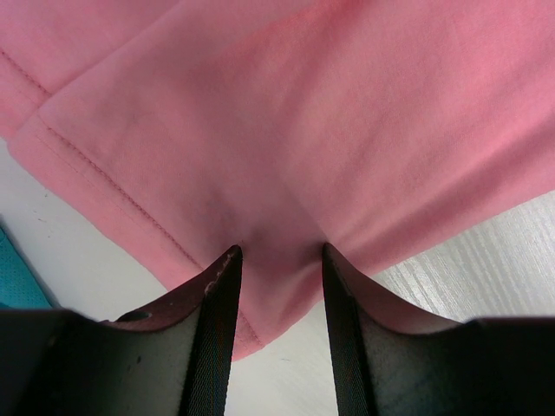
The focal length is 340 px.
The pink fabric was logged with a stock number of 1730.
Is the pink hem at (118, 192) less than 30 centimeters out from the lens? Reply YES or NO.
YES.

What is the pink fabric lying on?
The pink fabric is lying on a pale, whitish surface.

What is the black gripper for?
It is used for grasping and holding objects.

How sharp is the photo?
Somewhat soft and slightly blurry.

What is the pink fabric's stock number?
The pink fabric's stock number is 1730.

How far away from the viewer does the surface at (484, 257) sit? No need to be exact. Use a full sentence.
The distance between the lens and the surface at (484, 257) is 15 centimeters.

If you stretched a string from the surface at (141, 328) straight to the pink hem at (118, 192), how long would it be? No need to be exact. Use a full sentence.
distance from the surface at (141, 328) to the pink hem at (118, 192) is roughly 9 centimeters

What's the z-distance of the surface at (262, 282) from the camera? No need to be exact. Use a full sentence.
The photo places the surface at (262, 282) at a depth of 16 centimeters.

